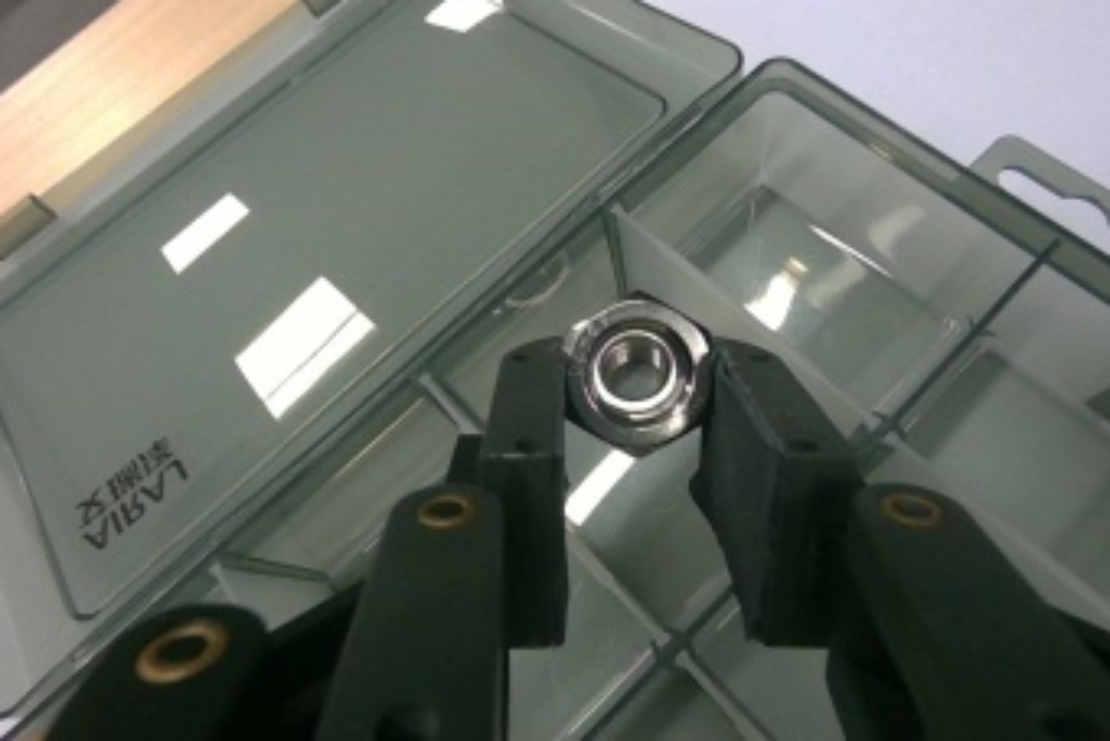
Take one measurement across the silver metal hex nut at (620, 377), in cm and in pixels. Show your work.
True span ~ 1.7 cm
Endpoints: (569, 377), (706, 377)
Apparent span = 706 - 569 = 137 px
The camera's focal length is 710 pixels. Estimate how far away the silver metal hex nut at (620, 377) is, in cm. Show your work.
Distance = focal length * true span / apparent span = 710 * 1.7 / 137 = 8.8 cm
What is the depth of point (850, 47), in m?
0.195
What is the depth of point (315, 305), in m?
0.183
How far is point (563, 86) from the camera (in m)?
0.197
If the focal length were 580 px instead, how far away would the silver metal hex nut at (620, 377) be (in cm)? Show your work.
Distance = focal length * true span / apparent span = 580 * 1.7 / 137 = 7.2 cm
